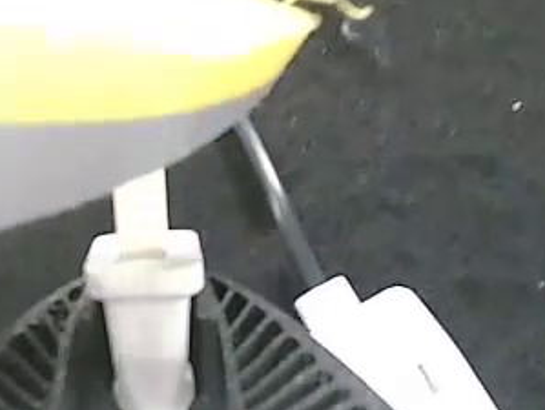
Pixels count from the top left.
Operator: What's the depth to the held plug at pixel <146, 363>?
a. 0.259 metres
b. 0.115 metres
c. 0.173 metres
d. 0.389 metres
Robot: b
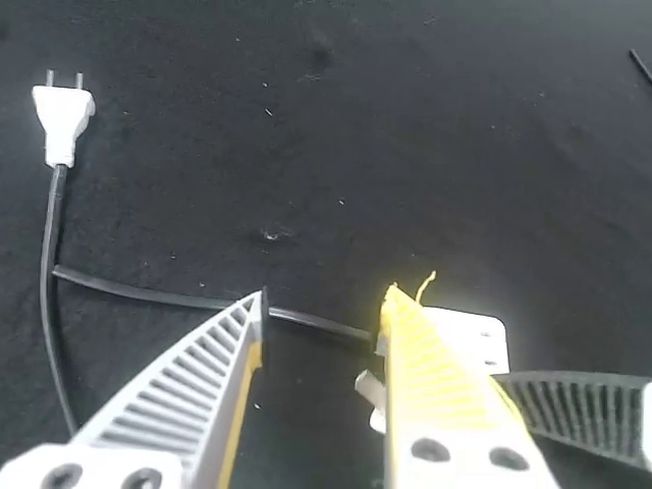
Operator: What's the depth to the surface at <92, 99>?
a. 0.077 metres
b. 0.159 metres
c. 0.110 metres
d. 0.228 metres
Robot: d
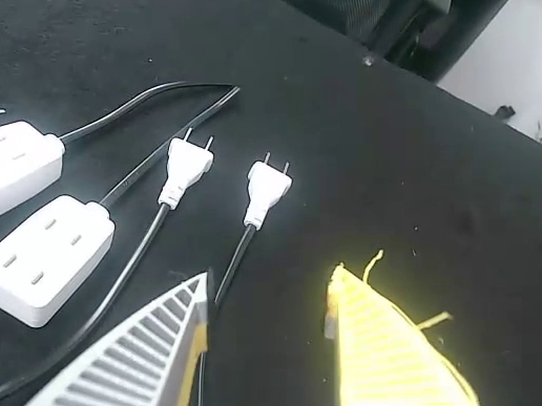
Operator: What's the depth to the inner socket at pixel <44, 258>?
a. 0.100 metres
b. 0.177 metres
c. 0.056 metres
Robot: b
